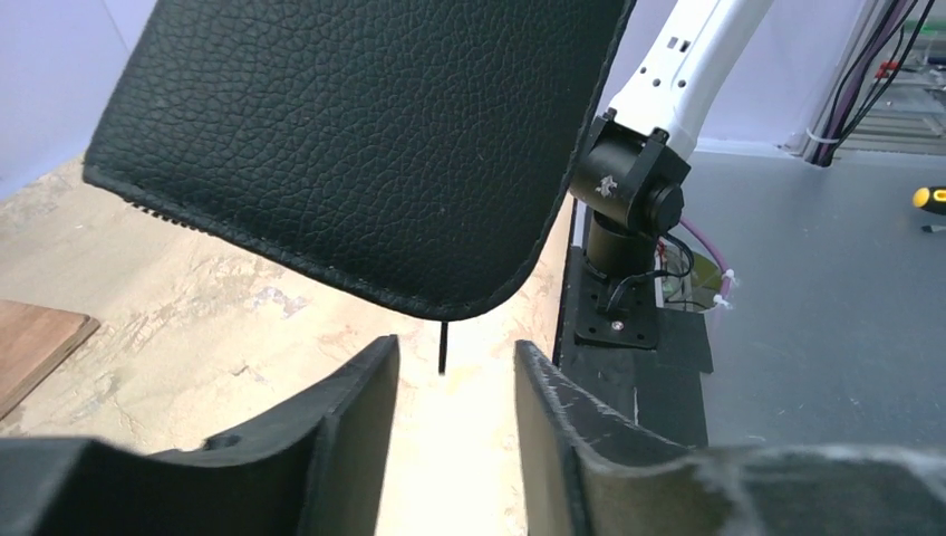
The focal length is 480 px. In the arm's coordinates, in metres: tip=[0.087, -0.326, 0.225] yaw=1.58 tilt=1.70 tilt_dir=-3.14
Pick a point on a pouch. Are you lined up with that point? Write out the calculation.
Pouch: at (358, 145)
Spot straight below the gripper: (454, 350)
Offset right in the picture ≈ -0.011 m
Offset up in the picture ≈ -0.015 m, ignoring height (the point only appears above the landing spot because of the viewpoint)
Picture right, in the arm's axes = (cos(yaw), sin(yaw)) = (cos(1.58), sin(1.58)) = (-0.009, 1.000)
Picture up, in the arm's axes = (-sin(yaw), cos(yaw)) = (-1.000, -0.009)
Move = offset right × picture right + offset up × picture up = -0.011 × (-0.009, 1.000) + (-0.015) × (-1.000, -0.009) = (0.015, -0.011) m
Target = tip + move = (0.087, -0.326) + (0.015, -0.011) = (0.102, -0.337) m
Distance to move = √(0.015² + (-0.011)²) = 0.019 m
Lined up (within 0.02 m)? 0.019 < 0.02, so yes
